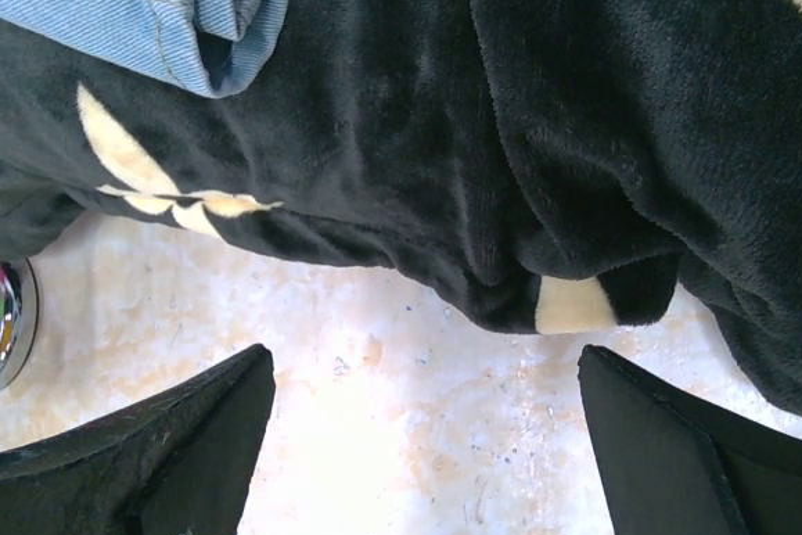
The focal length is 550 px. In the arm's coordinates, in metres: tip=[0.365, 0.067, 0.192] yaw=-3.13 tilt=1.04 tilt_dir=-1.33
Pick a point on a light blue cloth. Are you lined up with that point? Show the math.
Light blue cloth: pixel (186, 14)
Spot straight below the gripper: (541, 351)
Offset right in the image: about -0.064 m
Offset up in the image: about 0.097 m
Image right, in the arm's axes = (cos(yaw), sin(yaw)) = (cos(-3.13), sin(-3.13)) = (-1.000, -0.012)
Image up, in the arm's axes = (-sin(yaw), cos(yaw)) = (0.012, -1.000)
Move = offset right * image right + offset up * image up = -0.064 * (-1.000, -0.012) + 0.097 * (0.012, -1.000) = (0.065, -0.096) m
New position = tip + move = (0.365, 0.067) + (0.065, -0.096) = (0.430, -0.029) m
Length of the move = sqrt(0.065^2 + (-0.096)^2) = 0.116 m
Lined up (within 0.02 m)? 0.116 >= 0.02, so no
